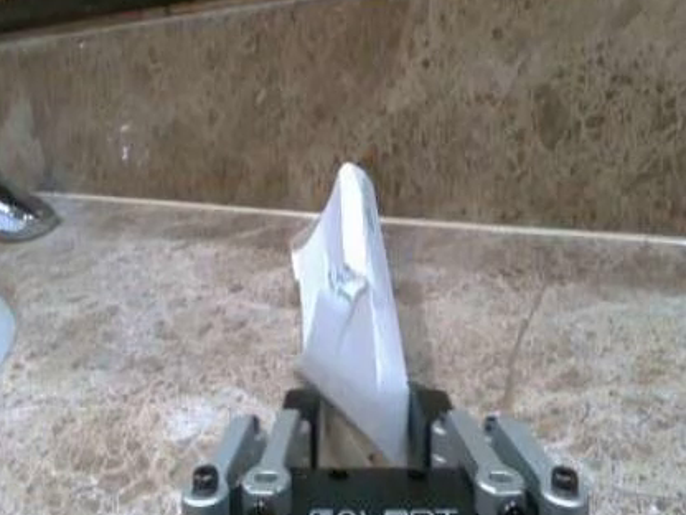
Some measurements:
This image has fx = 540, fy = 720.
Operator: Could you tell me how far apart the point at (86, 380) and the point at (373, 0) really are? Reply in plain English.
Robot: Roughly 9.8 in in a straight line.
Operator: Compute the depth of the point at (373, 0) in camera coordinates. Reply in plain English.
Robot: Its depth is about 13.9 in.
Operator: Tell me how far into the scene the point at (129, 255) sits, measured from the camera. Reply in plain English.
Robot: Somewhere near 16.7 in.
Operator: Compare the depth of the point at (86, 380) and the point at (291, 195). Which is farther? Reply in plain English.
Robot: I think the point at (291, 195).
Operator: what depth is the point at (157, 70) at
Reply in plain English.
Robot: Looks like 18.1 in.
